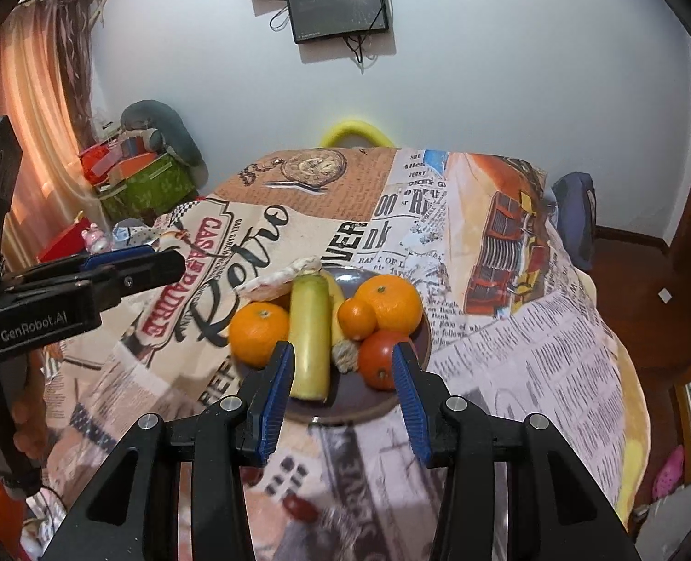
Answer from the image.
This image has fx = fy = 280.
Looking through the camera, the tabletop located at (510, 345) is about 24 centimeters away.
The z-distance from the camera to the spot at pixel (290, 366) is 11 centimeters.
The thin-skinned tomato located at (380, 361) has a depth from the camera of 21 centimeters.
